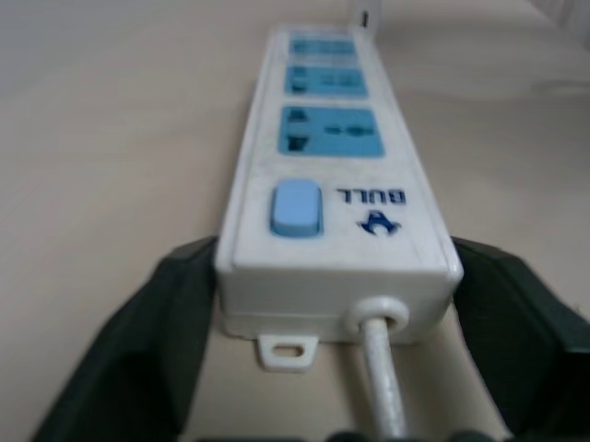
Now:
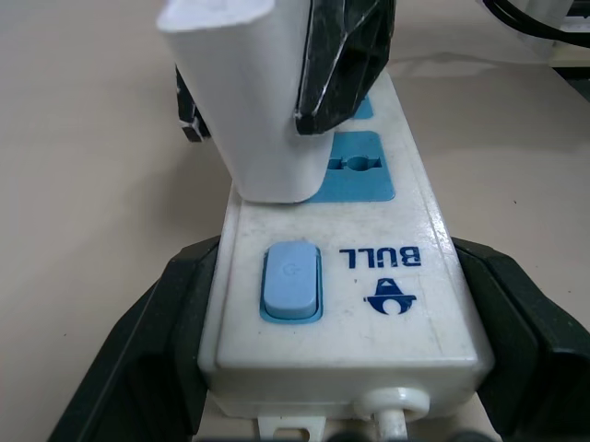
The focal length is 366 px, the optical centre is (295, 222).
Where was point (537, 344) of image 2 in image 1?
on the gripper
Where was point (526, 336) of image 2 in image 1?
on the gripper
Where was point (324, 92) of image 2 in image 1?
moved
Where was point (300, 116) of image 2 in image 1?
moved
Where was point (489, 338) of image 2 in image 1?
on the gripper
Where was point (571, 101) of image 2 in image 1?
out of view
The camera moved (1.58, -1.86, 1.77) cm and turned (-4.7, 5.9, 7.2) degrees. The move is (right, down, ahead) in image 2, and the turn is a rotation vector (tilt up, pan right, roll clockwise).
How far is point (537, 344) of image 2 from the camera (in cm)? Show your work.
Match in image 1: it moves with the camera, so can't triangulate
Depth by eye ~ 6.0 cm
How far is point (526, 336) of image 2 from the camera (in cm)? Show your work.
Match in image 1: it moves with the camera, so can't triangulate
Depth by eye ~ 6.2 cm
